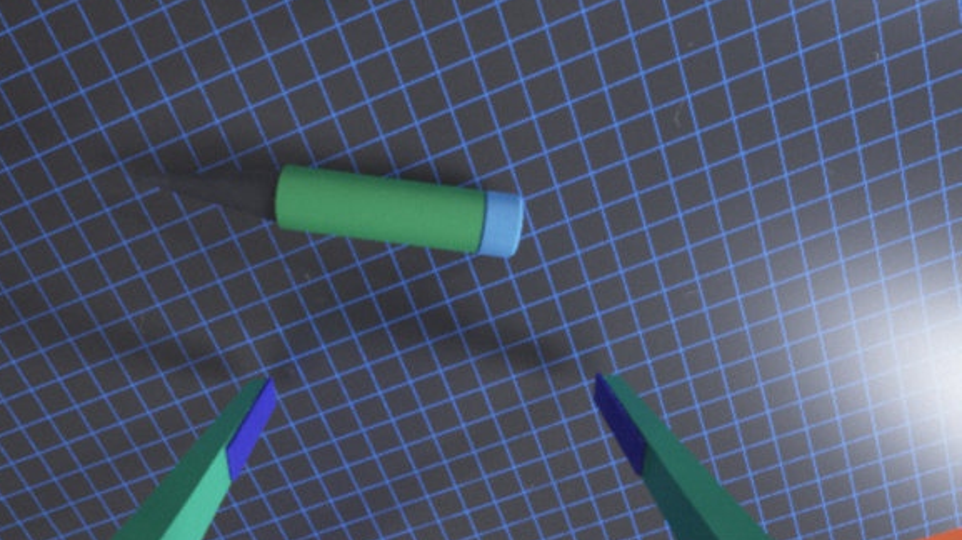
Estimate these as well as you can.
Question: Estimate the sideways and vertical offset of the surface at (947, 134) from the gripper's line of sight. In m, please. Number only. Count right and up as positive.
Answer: (0.158, 0.081)

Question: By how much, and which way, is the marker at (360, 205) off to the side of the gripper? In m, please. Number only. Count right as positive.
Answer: -0.021

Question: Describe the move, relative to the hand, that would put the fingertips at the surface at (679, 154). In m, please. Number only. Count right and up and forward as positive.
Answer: (0.076, 0.075, 0.013)

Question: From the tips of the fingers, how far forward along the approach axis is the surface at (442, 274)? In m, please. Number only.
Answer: 0.010

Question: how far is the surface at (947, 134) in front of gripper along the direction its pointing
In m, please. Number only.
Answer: 0.014

